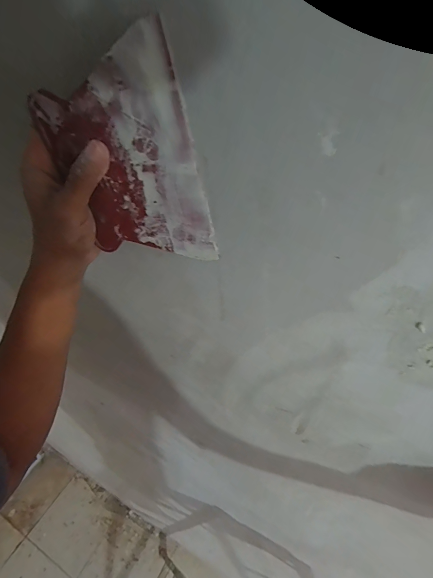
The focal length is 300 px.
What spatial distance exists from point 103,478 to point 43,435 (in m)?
1.451

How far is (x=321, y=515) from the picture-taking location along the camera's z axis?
1.702 feet

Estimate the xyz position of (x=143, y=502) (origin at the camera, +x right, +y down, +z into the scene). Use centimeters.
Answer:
(-33.6, 98.4, 139.2)

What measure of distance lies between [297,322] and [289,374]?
0.082 meters

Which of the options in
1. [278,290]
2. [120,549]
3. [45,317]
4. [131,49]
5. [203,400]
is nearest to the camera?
[131,49]

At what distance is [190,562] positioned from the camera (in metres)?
1.716

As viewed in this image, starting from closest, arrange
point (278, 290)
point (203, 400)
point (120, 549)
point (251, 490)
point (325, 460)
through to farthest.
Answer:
point (278, 290) → point (325, 460) → point (203, 400) → point (251, 490) → point (120, 549)

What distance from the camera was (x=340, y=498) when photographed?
18.10 inches

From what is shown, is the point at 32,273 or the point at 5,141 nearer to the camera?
the point at 32,273

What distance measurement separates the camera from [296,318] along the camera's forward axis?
0.917 ft

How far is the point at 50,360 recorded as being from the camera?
33.6cm

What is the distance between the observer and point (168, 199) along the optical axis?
0.832 ft

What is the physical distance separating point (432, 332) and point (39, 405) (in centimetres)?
39.7

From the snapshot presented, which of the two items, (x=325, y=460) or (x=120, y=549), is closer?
(x=325, y=460)

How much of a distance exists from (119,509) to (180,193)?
2221 mm

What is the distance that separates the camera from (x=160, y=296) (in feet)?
1.182

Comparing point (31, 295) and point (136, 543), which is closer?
point (31, 295)

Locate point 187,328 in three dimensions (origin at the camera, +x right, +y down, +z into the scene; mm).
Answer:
(-35, 48, 367)

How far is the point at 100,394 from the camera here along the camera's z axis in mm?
726

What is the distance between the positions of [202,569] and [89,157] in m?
2.296

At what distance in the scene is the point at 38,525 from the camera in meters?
1.776

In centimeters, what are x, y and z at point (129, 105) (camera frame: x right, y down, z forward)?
(-6.2, -13.1, 21.6)

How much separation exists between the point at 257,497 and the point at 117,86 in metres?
0.752
